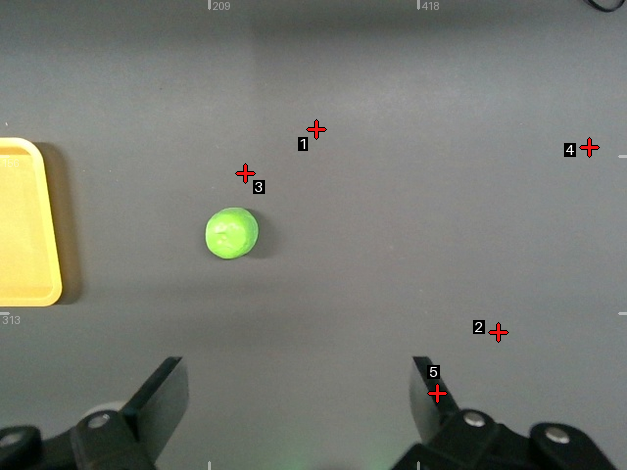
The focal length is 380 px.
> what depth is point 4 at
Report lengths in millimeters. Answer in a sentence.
Measured from the camera, point 4 is 553 millimetres away.
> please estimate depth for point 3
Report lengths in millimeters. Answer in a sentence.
Point 3 is at a depth of 581 millimetres.
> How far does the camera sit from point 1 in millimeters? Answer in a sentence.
Point 1 sits 564 millimetres from the camera.
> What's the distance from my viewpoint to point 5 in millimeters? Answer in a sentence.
Point 5 lies at roughly 120 millimetres from the camera.
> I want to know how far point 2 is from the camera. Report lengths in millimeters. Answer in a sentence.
From the lens, point 2 is about 615 millimetres away.
